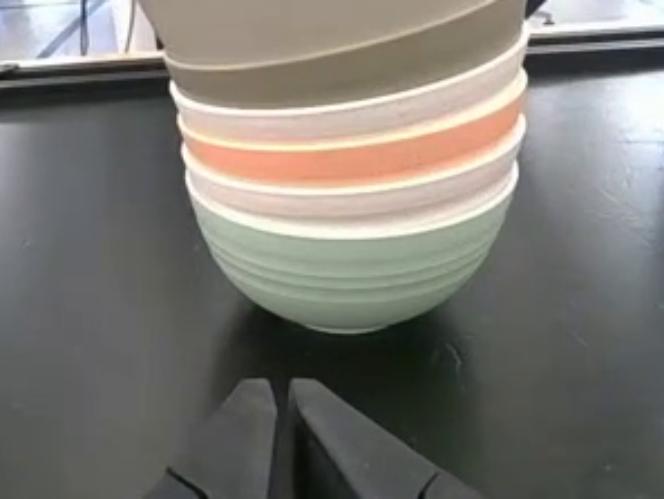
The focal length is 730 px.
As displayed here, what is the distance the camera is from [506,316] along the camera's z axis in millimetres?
369

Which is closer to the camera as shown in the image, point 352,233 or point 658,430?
point 352,233

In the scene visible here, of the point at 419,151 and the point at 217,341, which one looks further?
the point at 217,341

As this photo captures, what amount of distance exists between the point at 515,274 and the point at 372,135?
0.578 feet

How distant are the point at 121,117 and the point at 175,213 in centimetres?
21.2

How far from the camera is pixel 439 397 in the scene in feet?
1.04

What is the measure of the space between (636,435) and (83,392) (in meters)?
0.23

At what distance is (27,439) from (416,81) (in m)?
0.21

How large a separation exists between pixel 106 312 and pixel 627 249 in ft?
0.94

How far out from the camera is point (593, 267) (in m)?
0.41

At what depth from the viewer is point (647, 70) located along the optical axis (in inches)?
27.81

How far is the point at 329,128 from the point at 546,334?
0.17 meters

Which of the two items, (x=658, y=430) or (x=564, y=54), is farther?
(x=564, y=54)

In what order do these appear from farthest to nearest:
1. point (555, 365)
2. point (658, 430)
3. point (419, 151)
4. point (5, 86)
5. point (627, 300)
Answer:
point (5, 86) → point (627, 300) → point (555, 365) → point (658, 430) → point (419, 151)

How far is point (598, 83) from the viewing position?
680mm

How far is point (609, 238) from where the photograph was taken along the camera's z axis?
1.431 ft

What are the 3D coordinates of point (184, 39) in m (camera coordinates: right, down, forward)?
(-0.053, -0.074, 0.256)

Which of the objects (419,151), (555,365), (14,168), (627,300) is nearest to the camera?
(419,151)

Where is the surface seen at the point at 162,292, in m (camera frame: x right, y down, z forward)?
(-0.093, 0.023, 0.387)

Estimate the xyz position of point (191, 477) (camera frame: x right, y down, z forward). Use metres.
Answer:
(-0.014, 0.023, 0.071)

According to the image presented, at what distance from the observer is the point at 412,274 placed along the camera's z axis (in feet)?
0.94

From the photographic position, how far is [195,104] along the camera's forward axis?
27.6cm

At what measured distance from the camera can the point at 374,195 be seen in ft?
0.87
